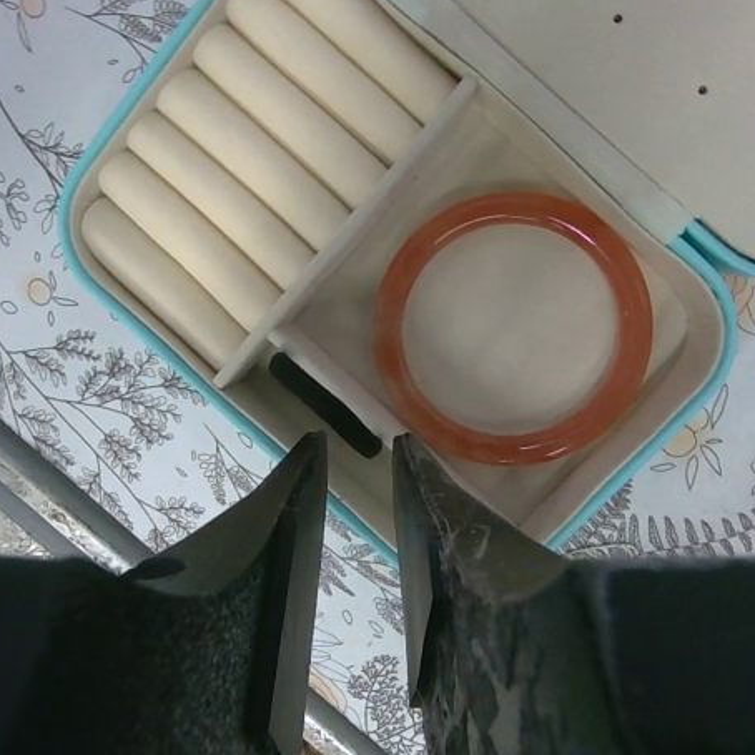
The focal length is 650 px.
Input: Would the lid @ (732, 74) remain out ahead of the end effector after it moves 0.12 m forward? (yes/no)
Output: No
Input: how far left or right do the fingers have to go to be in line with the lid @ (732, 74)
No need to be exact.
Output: Right 8 cm
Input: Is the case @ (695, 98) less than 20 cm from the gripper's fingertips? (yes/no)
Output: Yes
